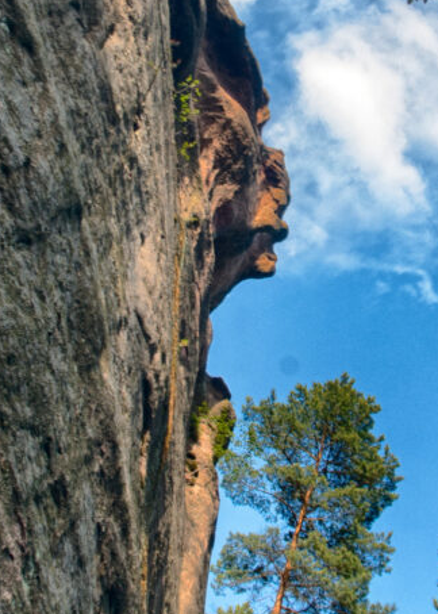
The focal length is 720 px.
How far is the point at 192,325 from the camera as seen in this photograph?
13344 mm

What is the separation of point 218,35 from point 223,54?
0.54 m

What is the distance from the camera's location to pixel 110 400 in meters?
6.96

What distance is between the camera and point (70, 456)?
6.12 metres

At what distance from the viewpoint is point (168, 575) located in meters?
11.5

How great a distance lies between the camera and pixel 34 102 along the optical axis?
19.1ft

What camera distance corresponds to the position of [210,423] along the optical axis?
55.4 feet

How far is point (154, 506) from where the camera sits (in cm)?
1002

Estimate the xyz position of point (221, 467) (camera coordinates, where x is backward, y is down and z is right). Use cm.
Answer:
(-1882, 389, 13)

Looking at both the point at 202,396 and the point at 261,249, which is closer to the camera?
the point at 202,396

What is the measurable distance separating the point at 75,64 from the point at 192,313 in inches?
282

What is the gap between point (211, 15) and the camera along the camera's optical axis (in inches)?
605

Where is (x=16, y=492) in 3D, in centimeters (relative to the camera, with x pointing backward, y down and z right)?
(-525, 120, -133)

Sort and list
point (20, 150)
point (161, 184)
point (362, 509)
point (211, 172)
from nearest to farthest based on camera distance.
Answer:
point (20, 150) → point (161, 184) → point (211, 172) → point (362, 509)

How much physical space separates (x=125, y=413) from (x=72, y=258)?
1913 mm

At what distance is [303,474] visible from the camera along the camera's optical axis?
19349mm

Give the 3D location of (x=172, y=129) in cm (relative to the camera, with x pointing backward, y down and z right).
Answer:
(-1046, -265, -68)

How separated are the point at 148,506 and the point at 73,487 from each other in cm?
348

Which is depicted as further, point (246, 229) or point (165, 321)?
point (246, 229)

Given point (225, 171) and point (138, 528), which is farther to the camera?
point (225, 171)

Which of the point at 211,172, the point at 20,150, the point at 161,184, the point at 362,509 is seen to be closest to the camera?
the point at 20,150

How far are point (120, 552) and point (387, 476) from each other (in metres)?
14.2

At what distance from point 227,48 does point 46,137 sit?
11.8 meters
